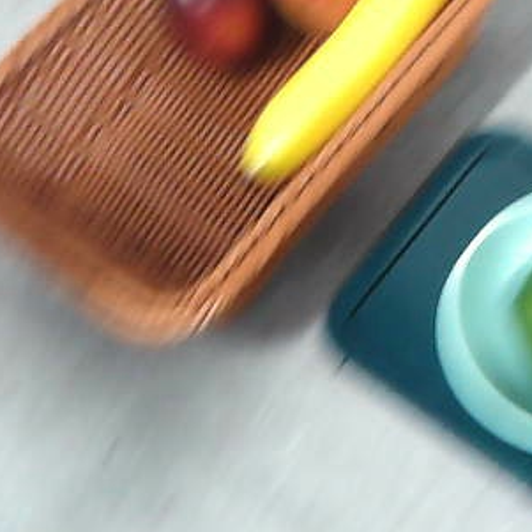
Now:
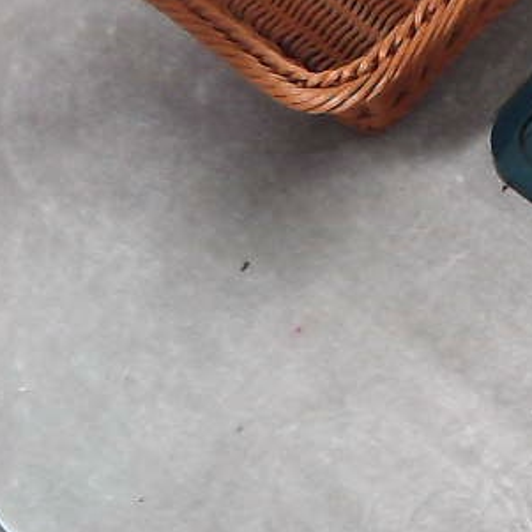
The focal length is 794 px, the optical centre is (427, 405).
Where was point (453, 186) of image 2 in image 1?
[296, 366]
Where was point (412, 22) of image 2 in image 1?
[241, 249]
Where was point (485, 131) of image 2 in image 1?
[321, 315]
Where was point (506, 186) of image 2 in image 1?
[341, 365]
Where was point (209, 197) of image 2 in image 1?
[77, 384]
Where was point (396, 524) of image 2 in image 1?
out of view
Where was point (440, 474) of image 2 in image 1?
out of view
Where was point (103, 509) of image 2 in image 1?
out of view
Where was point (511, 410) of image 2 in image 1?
out of view
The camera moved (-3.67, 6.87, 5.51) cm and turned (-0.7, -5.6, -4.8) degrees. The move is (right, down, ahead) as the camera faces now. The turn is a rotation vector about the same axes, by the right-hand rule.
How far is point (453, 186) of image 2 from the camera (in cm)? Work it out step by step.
Same point in image 1: (296, 366)
Lens distortion: small
Without the rotation = (296, 366) rotated by (0.7, 5.6, 4.8) degrees = (379, 349)
Disparity in y = 349 - 186 = 163 px
Pixels from centre = 349 - 405 = -56 px
Depth = (focal length × move down - pixels from centre × move ahead) / disparity = (794 × 6.87 - (-56) × 5.51) / 163 = (5454.78 - (-308.56)) / 163 = 5763.34 / 163 = 35.4 cm
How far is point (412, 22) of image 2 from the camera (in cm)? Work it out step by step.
Same point in image 1: (241, 249)
Lens distortion: small
Without the rotation = (241, 249) rotated by (0.7, 5.6, 4.8) degrees = (335, 230)
Disparity in y = 230 - 22 = 208 px
Pixels from centre = 230 - 405 = -175 px
Depth = (focal length × move down - pixels from centre × move ahead) / disparity = (794 × 6.87 - (-175) × 5.51) / 208 = (5454.78 - (-964.25)) / 208 = 6419.03 / 208 = 30.9 cm
